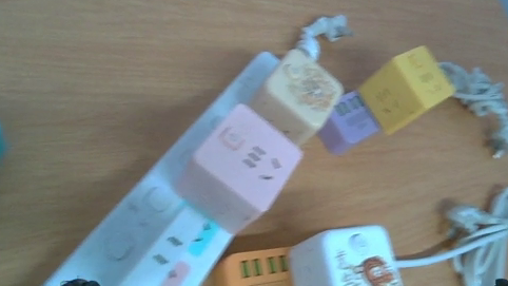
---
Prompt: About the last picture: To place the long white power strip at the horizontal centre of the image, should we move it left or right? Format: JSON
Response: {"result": "right"}

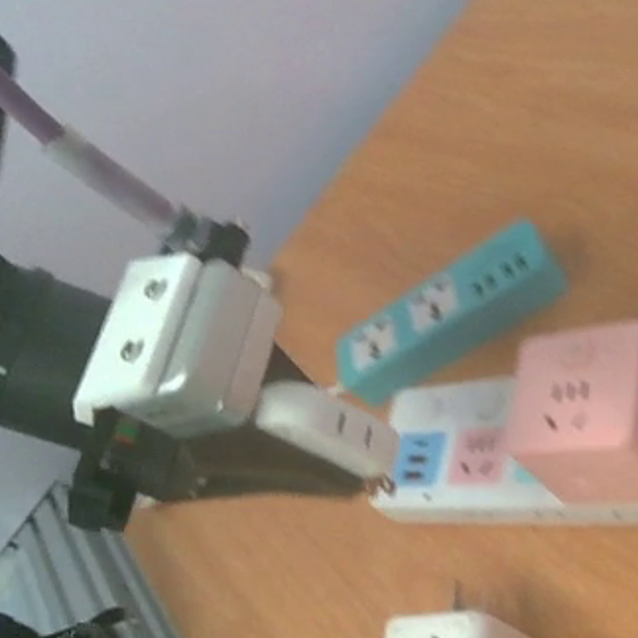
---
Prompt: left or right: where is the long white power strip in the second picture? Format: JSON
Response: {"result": "right"}

